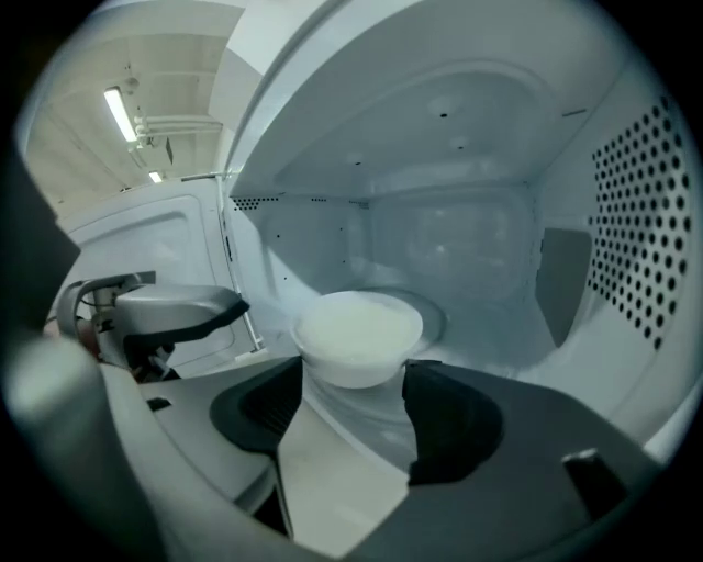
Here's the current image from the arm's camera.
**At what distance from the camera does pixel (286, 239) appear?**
I'd estimate 225 mm.

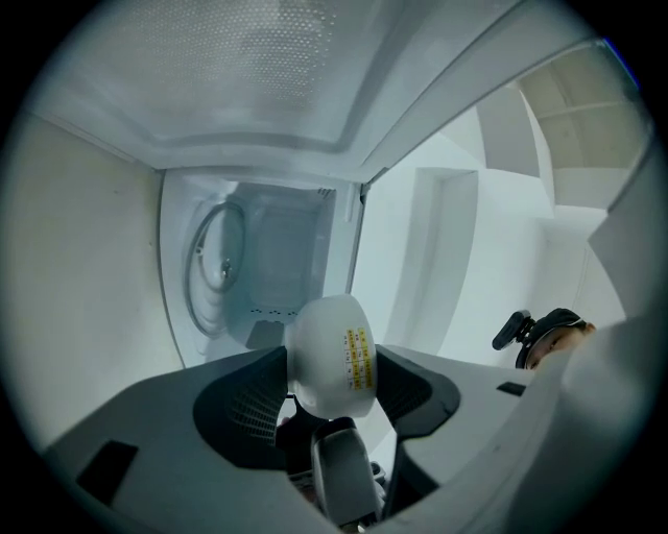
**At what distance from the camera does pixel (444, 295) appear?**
I'd estimate 502 mm.

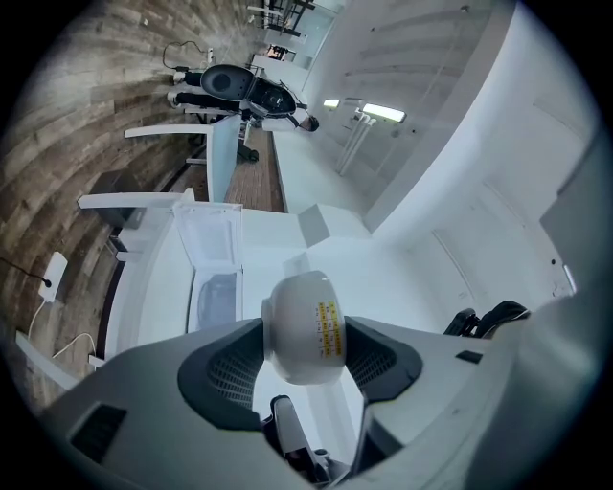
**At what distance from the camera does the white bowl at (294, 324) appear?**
I'd estimate 92 mm.

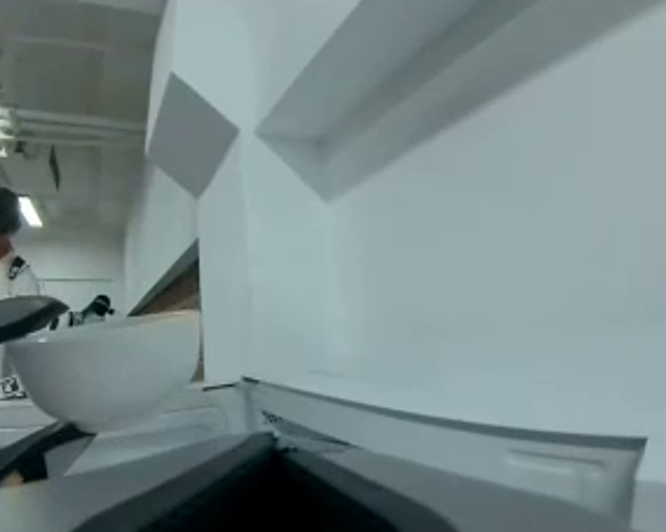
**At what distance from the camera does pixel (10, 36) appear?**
I'd estimate 1429 mm.

